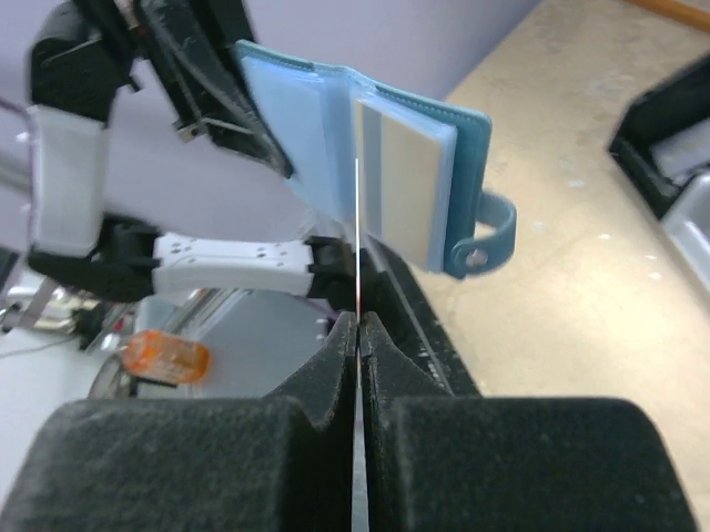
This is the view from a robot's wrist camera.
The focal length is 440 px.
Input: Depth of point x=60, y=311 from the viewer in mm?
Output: 1574
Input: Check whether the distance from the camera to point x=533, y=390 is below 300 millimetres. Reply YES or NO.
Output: NO
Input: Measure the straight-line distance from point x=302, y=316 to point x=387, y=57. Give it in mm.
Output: 474
